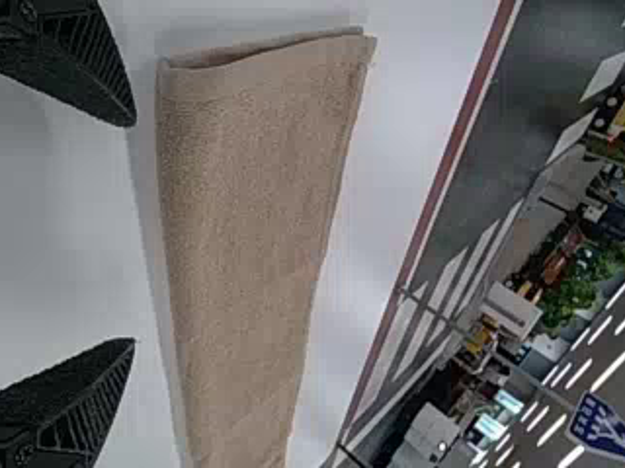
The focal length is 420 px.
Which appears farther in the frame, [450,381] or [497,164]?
[450,381]

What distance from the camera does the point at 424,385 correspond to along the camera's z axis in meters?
8.469

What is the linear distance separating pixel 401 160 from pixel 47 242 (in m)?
0.349

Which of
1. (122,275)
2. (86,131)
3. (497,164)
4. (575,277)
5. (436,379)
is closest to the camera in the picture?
(86,131)

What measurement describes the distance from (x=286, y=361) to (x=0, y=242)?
344 mm

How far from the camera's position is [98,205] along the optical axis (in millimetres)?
218

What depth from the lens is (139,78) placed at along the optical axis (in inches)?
7.83

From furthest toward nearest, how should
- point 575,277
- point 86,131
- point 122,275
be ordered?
point 575,277 → point 122,275 → point 86,131

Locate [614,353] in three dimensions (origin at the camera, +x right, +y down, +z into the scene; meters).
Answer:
(5.817, 2.321, 8.229)

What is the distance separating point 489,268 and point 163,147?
7.290 m

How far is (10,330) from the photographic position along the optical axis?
8.49 inches

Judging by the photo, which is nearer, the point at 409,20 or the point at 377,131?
the point at 409,20

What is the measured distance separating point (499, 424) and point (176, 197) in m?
10.569

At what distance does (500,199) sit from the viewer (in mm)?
5022

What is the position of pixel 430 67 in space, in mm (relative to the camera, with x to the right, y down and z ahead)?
(111, -158, 401)

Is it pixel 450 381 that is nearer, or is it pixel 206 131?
pixel 206 131

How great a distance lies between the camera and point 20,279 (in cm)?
20.6

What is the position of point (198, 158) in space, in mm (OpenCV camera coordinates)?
(-61, -40, 224)

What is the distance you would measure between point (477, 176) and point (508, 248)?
12.872 ft

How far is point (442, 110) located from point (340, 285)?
0.231m

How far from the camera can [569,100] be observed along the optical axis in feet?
16.524

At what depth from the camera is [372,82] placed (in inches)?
13.49

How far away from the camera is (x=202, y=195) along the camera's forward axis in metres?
0.240
